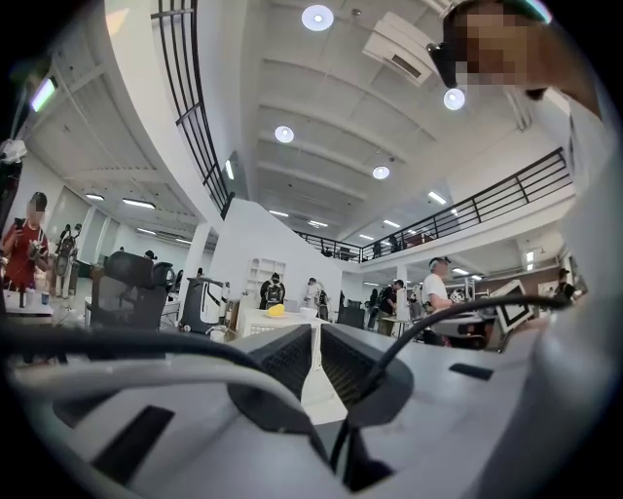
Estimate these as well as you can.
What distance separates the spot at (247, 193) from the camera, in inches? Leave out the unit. 249.1
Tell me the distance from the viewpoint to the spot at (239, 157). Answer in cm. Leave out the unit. 416.5
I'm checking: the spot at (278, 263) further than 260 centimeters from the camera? Yes
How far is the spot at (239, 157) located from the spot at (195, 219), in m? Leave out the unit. 2.547
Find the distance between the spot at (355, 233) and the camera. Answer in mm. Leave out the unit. 8498
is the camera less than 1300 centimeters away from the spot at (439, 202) Yes
